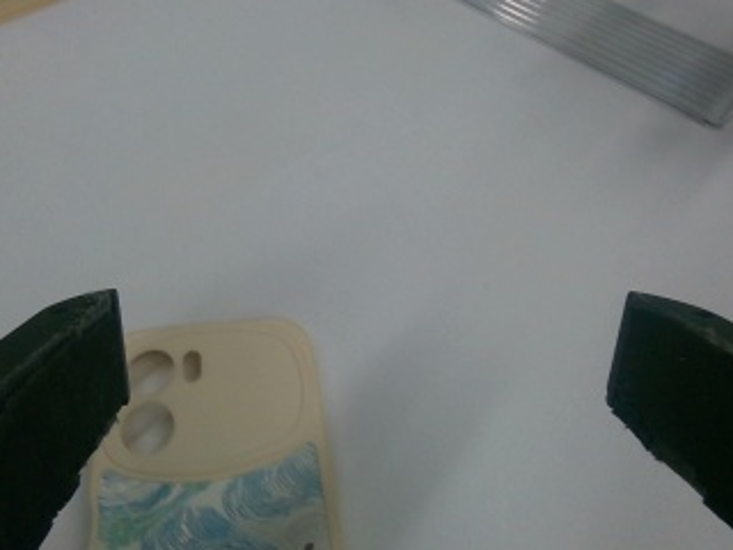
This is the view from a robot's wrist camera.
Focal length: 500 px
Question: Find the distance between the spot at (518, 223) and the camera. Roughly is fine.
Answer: 26cm

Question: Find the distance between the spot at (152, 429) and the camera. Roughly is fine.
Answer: 17cm

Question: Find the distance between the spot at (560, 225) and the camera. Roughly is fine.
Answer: 27cm

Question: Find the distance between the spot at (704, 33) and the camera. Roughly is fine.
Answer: 39cm

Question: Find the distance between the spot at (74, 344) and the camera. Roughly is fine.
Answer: 7cm

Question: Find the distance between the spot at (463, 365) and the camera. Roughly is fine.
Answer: 21cm

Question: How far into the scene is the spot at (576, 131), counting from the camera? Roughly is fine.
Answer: 31cm

